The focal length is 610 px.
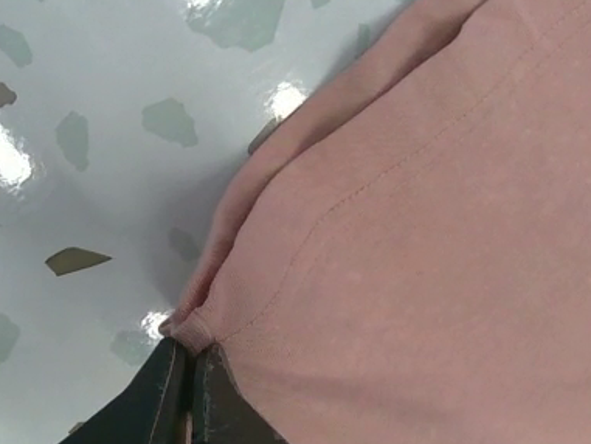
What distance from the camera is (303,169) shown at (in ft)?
0.576

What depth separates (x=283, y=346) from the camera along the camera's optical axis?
184mm

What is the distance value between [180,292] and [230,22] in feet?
0.261

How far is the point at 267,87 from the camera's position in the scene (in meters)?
0.174

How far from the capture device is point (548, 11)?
18.3cm

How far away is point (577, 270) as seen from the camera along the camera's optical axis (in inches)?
8.03

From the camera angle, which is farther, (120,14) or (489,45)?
(489,45)

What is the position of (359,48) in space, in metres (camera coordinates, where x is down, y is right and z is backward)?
(-0.049, 0.018, -0.177)

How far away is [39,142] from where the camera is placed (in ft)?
0.533

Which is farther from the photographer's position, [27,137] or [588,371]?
[588,371]

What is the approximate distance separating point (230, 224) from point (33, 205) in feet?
0.186

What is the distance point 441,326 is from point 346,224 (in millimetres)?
47

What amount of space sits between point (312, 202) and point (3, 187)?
88mm

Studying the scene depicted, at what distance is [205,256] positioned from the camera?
0.579 feet

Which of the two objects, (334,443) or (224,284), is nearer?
(224,284)

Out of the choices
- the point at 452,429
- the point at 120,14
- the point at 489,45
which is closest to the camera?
the point at 120,14

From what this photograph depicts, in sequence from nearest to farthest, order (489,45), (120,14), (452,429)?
(120,14) → (489,45) → (452,429)

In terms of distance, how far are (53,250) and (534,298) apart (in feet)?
0.497

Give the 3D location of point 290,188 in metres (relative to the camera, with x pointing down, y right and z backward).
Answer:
(-0.009, -0.002, -0.175)

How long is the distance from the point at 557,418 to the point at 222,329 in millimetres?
123

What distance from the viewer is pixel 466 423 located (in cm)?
20.7

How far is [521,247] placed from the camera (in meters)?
0.198

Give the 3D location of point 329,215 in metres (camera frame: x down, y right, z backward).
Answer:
(-0.002, 0.010, -0.181)
